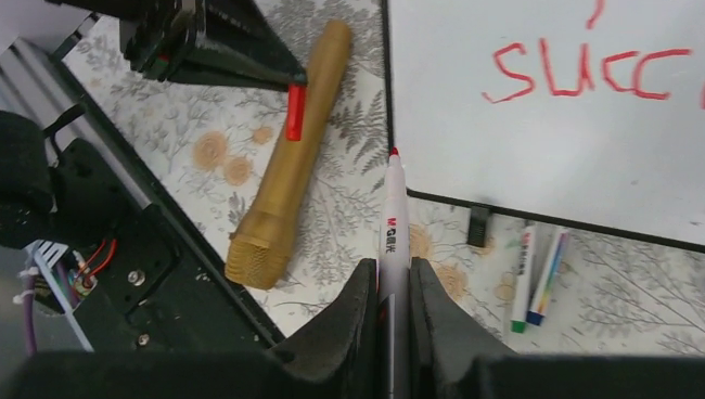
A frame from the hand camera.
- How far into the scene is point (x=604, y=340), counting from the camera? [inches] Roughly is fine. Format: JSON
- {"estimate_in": 11}
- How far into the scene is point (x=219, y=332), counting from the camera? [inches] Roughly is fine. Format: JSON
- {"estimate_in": 15}
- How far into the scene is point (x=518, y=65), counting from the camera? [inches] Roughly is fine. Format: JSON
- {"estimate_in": 10}
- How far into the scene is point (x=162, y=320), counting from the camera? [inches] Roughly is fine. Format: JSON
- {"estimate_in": 16}
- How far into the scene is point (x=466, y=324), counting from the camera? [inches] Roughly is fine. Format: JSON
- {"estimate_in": 4}
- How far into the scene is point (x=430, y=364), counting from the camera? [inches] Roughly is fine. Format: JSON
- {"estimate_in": 3}
